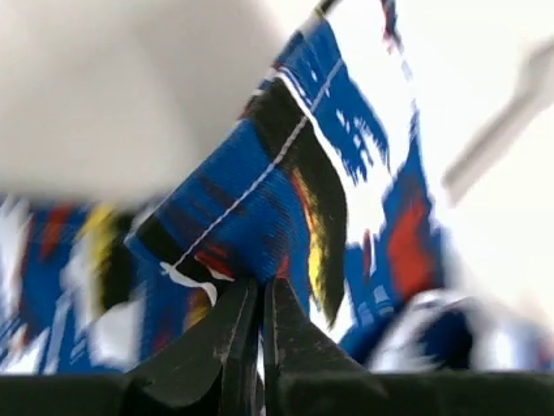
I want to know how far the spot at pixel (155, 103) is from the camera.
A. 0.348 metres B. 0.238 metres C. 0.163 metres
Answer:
B.
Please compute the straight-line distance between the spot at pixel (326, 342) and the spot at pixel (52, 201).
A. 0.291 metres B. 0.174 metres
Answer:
B.
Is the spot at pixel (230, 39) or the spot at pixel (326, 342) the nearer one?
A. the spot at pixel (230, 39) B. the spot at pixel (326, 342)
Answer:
B.
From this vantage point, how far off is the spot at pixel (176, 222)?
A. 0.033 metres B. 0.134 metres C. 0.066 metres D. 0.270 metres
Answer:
B.
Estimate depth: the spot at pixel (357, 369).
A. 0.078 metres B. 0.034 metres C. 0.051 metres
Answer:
A.
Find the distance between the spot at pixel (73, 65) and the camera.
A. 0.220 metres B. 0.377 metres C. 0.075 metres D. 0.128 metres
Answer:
A.
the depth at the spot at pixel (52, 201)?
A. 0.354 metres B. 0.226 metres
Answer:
B.
